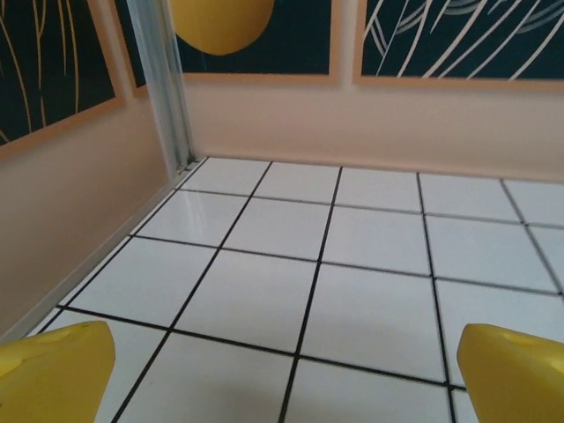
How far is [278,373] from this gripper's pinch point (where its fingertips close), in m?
0.16

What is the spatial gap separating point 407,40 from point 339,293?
318mm

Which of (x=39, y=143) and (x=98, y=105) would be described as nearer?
(x=39, y=143)

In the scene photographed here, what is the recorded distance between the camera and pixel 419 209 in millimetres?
390

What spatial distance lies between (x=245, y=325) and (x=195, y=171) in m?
0.28

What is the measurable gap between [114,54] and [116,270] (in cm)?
27.0

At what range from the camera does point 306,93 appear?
0.48 metres

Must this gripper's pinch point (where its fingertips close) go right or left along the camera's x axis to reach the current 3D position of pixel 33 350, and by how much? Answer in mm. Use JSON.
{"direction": "left", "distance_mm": 54}

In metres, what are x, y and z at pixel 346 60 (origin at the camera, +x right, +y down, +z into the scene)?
(0.085, -0.196, 0.445)

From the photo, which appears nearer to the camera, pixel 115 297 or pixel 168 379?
pixel 168 379

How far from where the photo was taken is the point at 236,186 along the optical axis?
1.476ft

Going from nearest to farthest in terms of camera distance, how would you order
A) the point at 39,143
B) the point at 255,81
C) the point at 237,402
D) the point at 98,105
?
1. the point at 237,402
2. the point at 39,143
3. the point at 98,105
4. the point at 255,81

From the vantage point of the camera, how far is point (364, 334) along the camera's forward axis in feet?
0.84

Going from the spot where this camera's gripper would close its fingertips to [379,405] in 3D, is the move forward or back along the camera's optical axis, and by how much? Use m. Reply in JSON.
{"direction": "forward", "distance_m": 0.120}

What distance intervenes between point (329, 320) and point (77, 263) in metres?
0.28

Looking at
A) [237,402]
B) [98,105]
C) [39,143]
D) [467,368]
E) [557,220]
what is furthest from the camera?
[98,105]

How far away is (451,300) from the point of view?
279 mm

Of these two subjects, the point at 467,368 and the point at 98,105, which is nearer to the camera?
the point at 467,368

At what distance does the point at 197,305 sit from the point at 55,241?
17.6 cm

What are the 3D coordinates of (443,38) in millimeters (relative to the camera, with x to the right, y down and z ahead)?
(192, -206, 405)

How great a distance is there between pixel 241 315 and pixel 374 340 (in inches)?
4.08

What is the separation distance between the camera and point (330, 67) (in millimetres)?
455

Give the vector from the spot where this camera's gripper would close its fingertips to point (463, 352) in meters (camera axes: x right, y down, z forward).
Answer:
(0.048, 0.003, -0.001)

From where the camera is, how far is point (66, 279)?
36.0cm

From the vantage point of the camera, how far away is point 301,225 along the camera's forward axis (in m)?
0.37

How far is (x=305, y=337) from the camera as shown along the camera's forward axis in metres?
0.26

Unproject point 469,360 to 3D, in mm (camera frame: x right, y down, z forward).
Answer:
(49, 38, 90)
